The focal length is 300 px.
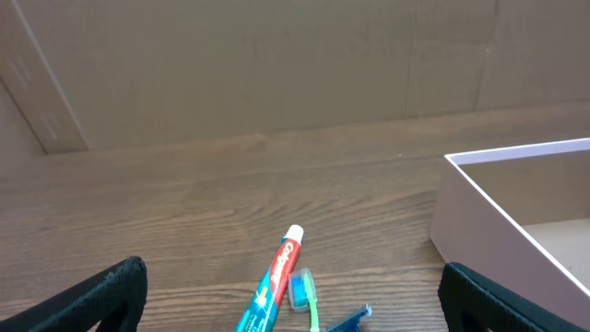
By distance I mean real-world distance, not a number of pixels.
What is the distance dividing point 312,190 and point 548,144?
265 millimetres

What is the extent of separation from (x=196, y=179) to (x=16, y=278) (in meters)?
0.24

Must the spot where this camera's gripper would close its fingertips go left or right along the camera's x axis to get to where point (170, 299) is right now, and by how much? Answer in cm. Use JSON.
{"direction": "left", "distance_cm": 12.1}

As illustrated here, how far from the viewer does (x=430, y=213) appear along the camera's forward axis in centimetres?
35.9

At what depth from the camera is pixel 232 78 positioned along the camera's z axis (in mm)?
554

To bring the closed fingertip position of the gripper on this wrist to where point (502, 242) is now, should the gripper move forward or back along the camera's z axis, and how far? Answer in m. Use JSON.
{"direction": "forward", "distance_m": 0.116}

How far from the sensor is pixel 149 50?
1.711 feet

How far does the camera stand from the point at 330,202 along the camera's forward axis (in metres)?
0.40

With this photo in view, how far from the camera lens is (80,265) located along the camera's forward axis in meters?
0.34

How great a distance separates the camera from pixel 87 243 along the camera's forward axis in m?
0.37

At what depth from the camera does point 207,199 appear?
0.43m

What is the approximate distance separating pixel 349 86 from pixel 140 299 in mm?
540

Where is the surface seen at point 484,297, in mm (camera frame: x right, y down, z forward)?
(47, 32, 74)

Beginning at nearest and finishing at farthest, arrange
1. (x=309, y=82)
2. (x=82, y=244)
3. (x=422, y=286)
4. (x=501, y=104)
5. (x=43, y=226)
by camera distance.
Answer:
(x=422, y=286)
(x=82, y=244)
(x=43, y=226)
(x=309, y=82)
(x=501, y=104)

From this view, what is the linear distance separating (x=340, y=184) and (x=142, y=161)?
14.76 inches

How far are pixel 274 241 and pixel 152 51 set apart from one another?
409 mm

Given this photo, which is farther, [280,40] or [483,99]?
[483,99]

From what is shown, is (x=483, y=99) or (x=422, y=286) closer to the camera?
(x=422, y=286)

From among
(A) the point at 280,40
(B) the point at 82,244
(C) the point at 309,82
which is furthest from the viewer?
(C) the point at 309,82

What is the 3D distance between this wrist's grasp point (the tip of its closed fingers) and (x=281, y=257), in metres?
0.21

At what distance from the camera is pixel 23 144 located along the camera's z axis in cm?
59.1

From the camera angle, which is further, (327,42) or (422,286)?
(327,42)

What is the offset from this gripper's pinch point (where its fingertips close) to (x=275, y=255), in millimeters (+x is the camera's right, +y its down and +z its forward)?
(-20, 55, 206)

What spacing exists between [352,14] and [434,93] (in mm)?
225

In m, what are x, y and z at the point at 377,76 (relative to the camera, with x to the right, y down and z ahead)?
(0.153, -0.172, 0.564)

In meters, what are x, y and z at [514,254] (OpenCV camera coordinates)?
(0.149, 0.059, 0.202)

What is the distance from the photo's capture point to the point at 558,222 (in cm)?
32.1
